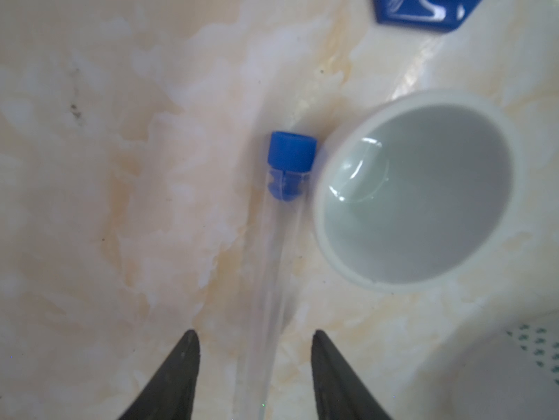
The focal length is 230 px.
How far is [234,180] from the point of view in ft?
0.294

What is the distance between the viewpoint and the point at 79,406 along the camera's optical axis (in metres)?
0.130

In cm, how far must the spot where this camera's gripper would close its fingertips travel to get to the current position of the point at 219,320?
2.6

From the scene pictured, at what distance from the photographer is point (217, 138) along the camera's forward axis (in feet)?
0.275

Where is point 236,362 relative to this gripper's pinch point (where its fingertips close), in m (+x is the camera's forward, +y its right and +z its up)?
(0.030, -0.012, -0.026)

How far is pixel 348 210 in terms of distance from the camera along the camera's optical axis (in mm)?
93

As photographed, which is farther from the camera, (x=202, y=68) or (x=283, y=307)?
(x=283, y=307)

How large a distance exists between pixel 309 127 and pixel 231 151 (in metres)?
0.029

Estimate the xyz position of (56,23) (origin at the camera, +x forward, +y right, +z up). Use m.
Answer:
(0.067, -0.072, 0.056)

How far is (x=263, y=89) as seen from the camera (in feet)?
0.262

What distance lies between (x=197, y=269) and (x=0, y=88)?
94 millimetres

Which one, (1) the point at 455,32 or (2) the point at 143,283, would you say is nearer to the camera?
(1) the point at 455,32

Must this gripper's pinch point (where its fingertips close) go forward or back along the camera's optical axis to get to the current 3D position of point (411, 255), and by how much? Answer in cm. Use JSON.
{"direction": "back", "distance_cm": 2.4}

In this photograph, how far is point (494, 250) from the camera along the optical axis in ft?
0.359

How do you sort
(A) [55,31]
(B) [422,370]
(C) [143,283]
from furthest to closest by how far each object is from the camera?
(B) [422,370] > (C) [143,283] > (A) [55,31]

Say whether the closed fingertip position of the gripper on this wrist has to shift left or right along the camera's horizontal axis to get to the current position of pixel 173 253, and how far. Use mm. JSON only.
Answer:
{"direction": "left", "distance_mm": 35}

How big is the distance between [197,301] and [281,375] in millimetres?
62

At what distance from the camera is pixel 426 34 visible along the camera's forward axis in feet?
0.259

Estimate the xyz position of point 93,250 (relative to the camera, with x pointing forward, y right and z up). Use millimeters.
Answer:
(95, -83, -17)

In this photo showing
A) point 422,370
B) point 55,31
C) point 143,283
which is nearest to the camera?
point 55,31

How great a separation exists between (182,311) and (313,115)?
3.95 inches

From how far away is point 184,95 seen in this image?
7.8 cm

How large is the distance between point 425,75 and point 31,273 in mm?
178

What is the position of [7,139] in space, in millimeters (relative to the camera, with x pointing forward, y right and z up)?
(77, -103, 25)

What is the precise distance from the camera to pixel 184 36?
0.072 metres

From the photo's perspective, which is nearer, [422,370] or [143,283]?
[143,283]

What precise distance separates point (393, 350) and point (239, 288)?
0.279 ft
